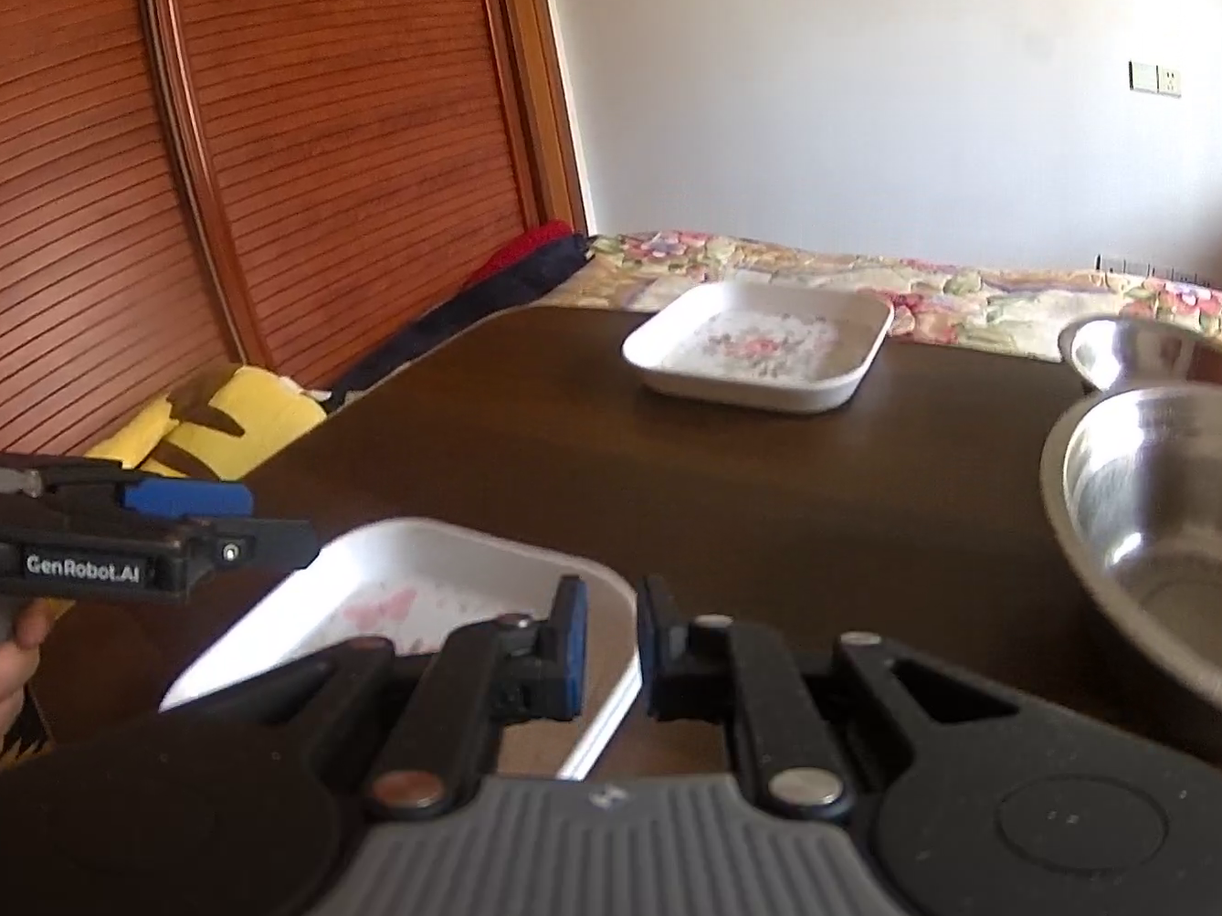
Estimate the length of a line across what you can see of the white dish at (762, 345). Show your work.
Actual size ≈ 15.2 cm
Edge pixels: (633, 333), (874, 357)
Size in the image = sqrt((874 - 633)^2 + (357 - 333)^2) = 242 px
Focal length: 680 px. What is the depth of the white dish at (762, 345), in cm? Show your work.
Depth = focal length * actual size / size in the image = 680 * 15.2 / 242 = 42.7 cm
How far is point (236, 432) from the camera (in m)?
0.650
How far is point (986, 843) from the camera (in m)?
0.044
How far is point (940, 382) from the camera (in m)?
0.355
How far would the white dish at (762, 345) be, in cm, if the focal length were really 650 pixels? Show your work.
Depth = focal length * actual size / size in the image = 650 * 15.2 / 242 = 40.8 cm
